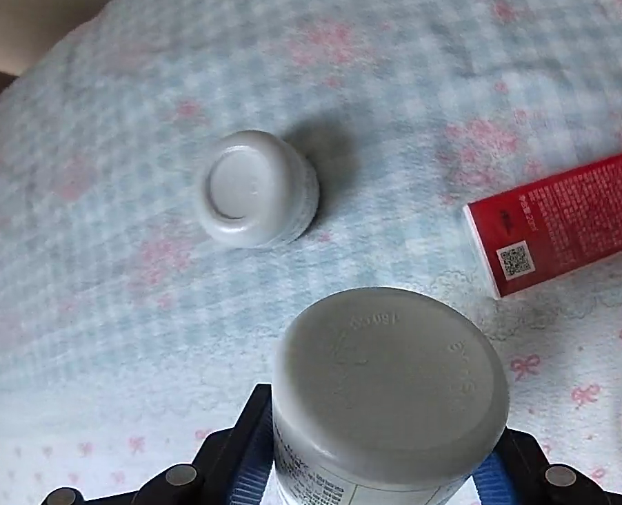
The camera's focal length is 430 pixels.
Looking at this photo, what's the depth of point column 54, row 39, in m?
0.499 m, roughly.

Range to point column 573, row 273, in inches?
Depth: 7.2 in.

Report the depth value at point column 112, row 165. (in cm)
Its depth is about 27.6 cm.

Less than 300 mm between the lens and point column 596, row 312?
Yes

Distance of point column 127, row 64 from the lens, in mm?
It's about 287 mm away.

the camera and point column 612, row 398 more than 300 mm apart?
No

